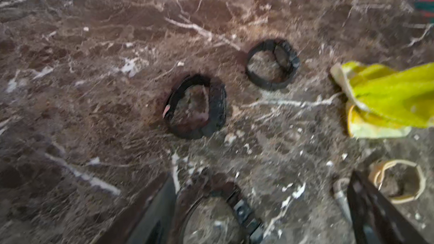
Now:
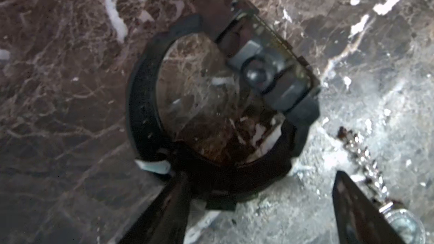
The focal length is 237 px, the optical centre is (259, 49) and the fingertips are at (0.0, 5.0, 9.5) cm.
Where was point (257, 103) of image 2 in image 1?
[235, 239]
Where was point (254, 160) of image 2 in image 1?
out of view
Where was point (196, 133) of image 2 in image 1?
out of view
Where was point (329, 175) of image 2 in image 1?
out of view
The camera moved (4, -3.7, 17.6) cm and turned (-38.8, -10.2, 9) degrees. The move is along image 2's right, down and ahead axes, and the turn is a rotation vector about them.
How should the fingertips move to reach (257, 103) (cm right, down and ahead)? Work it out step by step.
Match in image 1: (235, 239)
Lens distortion: small, but non-square pixels can throw off triangulation
Depth: about 12.3 cm
Right of the camera: about -0.1 cm
Down from the camera: about 2.6 cm
Offset = (right, down, depth) - fingertips = (-0.1, 2.6, 12.3) - (0.0, 5.0, 9.5) = (-0.1, -2.4, 2.8) cm
Is that point where the fingertips would close? no
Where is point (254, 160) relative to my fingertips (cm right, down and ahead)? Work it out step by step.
Match in image 1: out of view, so can't triangulate
Depth: about 12.1 cm
Right of the camera: about -0.3 cm
Down from the camera: about 5.3 cm
Offset = (right, down, depth) - fingertips = (-0.3, 5.3, 12.1) - (0.0, 5.0, 9.5) = (-0.3, 0.3, 2.6) cm
Is that point where the fingertips would close? no
